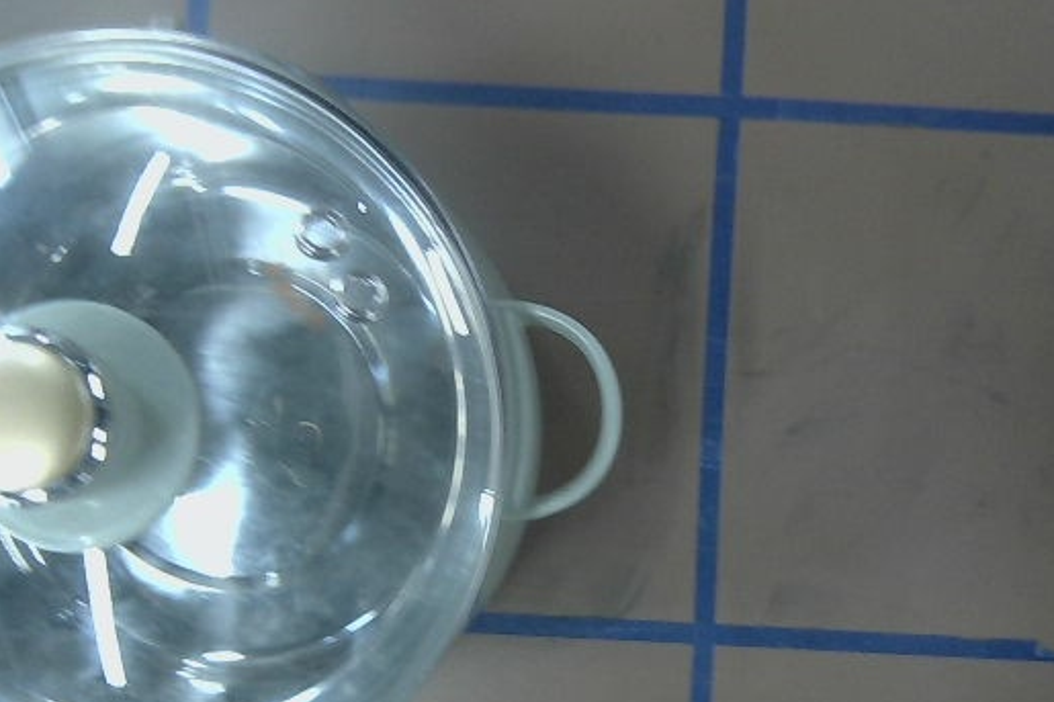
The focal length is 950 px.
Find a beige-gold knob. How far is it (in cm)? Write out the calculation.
Location: (19, 404)
Opposite edges: (17, 342), (17, 492)
Size in the image = 492 - 342 = 150 px
Real size ≈ 3.8 cm
Distance = focal length × real size / size in the image = 950 × 3.8 / 150 = 24.1 cm
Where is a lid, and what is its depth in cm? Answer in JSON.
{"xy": [179, 619], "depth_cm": 32.8}
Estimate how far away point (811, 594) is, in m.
0.433
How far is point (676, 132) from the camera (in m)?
0.420
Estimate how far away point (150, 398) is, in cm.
27.1
